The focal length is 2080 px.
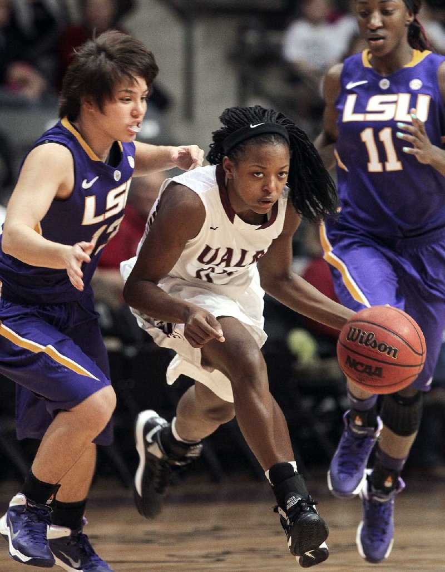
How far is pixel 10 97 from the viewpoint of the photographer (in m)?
17.7

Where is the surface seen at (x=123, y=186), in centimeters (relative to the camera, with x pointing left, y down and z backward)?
(39, -39, -810)

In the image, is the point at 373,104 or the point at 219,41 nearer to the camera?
the point at 373,104

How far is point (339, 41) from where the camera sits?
65.6ft

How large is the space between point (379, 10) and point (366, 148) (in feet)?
2.11

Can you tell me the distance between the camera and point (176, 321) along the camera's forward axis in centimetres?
759

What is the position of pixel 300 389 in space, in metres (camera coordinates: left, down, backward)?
(-0.58, 0.77, -15.55)

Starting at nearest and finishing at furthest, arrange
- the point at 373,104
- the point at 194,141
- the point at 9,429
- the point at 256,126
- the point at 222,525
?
the point at 256,126 < the point at 373,104 < the point at 222,525 < the point at 9,429 < the point at 194,141

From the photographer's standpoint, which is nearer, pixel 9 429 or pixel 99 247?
pixel 99 247

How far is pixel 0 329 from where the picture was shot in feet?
25.6

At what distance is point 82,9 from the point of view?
2005cm

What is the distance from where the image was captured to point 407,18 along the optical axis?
9.13 meters

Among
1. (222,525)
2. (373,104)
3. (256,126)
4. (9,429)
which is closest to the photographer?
(256,126)

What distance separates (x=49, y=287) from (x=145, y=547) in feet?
8.36

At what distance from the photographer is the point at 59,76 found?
18.3 meters

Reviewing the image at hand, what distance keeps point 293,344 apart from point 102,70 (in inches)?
299

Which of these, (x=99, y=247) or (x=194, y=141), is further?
(x=194, y=141)

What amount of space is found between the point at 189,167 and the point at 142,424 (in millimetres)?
1946

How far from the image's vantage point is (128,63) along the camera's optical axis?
7.73 m

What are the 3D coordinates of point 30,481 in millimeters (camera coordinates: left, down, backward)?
(711, 723, -7703)

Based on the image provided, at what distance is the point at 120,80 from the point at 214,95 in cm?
1345

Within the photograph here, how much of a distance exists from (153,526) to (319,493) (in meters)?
2.42

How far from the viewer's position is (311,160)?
327 inches
